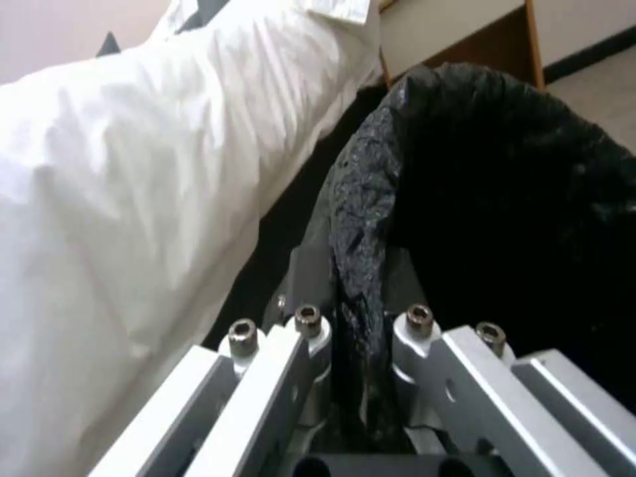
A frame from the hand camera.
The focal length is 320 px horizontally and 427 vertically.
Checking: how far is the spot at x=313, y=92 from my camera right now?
65.3cm
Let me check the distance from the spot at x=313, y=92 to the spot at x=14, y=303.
53.5cm
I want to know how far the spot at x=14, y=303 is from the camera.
23.9cm
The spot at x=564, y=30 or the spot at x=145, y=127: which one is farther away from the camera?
the spot at x=564, y=30
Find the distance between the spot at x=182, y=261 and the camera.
36.0cm
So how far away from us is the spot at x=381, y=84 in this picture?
105.0cm
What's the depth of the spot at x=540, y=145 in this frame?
16.9cm
